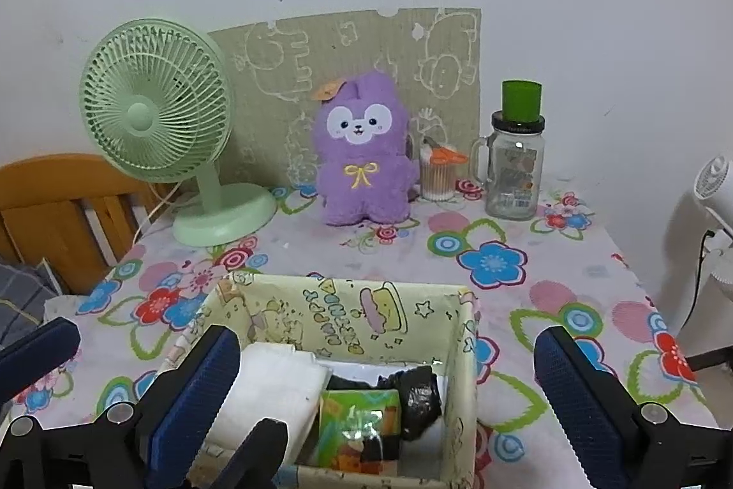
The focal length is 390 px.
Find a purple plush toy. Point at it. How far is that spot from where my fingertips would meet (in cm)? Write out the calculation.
Where the fingertips would meet: pixel (389, 330), depth ≈ 12.9 cm
Purple plush toy: pixel (364, 156), depth ≈ 51.2 cm
Forward = object depth - fingertip depth = 51.2 - 12.9 = 38.3 cm
Right of the fingertips ≈ -3.0 cm
Down from the fingertips ≈ -12.3 cm
Total distance = √(forward² + right² + down²) = √(38.3² + (-3.0)² + (-12.3)²) = 40.3 cm
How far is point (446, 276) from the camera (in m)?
0.433
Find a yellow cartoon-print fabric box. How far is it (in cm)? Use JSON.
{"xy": [351, 302], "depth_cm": 28.5}
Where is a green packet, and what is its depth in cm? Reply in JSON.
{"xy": [358, 430], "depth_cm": 21.9}
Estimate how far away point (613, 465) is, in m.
0.060
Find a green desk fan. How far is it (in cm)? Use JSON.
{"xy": [160, 117], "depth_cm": 38.0}
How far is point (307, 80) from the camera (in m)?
0.579
